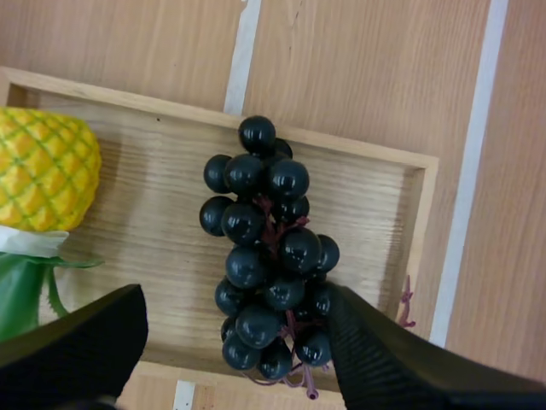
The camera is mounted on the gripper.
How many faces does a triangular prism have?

A triangular prism has five faces.

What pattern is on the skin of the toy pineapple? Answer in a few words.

A crisscross diamond pattern

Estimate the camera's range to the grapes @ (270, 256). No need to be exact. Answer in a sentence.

The camera sees the grapes @ (270, 256) at a depth of 16 centimeters.

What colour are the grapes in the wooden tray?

The grapes are black.

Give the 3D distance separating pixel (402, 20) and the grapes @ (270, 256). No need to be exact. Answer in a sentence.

Measured point to point, pixel (402, 20) and the grapes @ (270, 256) are 18 centimeters apart.

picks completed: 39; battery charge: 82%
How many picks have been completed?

39 picks have been completed.

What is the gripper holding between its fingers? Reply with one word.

Nothing

